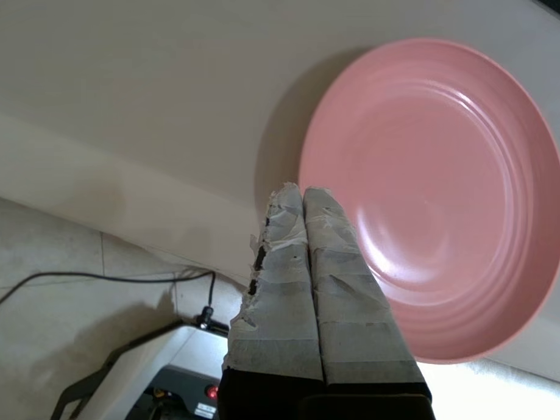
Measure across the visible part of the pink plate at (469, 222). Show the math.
Physical span ≈ 19.7 cm
Edges: (359, 58), (533, 316)
Apparent span = √((533 - 359)² + (316 - 58)²) = 311 px
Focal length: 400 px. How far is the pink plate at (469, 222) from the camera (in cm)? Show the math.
Distance from the camera = focal length × physical span / apparent span = 400 × 19.7 / 311 = 25.3 cm
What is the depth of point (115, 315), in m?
1.05
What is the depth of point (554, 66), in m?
0.32
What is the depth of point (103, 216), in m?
0.21
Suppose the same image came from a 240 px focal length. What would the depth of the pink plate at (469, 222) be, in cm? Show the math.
Distance from the camera = focal length × physical span / apparent span = 240 × 19.7 / 311 = 15.2 cm
